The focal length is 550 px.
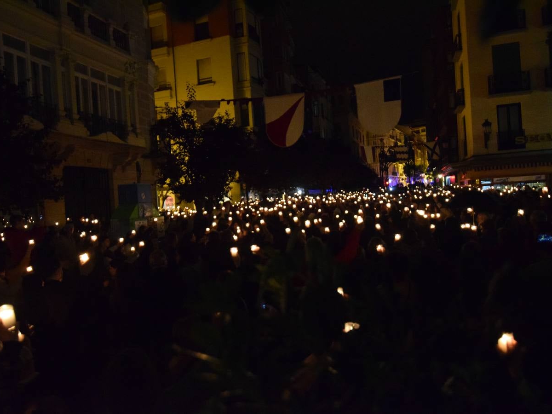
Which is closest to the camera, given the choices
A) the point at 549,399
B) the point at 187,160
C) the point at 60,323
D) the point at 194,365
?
the point at 549,399

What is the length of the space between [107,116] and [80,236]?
11.0 metres

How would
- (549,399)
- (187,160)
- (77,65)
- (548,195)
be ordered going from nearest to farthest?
1. (549,399)
2. (548,195)
3. (77,65)
4. (187,160)

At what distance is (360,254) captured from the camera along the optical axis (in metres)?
6.42

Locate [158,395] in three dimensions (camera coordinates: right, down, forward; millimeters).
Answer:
(-606, 971, 2821)

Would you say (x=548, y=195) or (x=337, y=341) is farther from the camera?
(x=548, y=195)

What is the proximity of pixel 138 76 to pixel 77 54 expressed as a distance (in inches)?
176

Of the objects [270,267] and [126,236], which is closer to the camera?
[270,267]

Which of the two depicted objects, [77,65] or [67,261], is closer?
[67,261]

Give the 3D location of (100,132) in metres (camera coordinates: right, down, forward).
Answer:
(-6.68, -2.84, 20.79)

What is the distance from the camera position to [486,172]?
31.0 meters

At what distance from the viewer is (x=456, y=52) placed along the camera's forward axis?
3496 cm

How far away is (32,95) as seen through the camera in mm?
14109

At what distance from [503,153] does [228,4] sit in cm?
2079

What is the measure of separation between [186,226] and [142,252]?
14.7 feet

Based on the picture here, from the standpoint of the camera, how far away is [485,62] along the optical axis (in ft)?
104

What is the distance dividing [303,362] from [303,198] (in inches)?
1034

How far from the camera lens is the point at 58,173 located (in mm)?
18284

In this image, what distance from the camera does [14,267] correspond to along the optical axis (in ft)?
24.9

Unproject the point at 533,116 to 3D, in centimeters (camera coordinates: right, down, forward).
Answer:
(1413, -498, 3026)

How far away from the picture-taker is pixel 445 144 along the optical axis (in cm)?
5647

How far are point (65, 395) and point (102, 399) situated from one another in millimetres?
604

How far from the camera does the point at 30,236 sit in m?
9.01
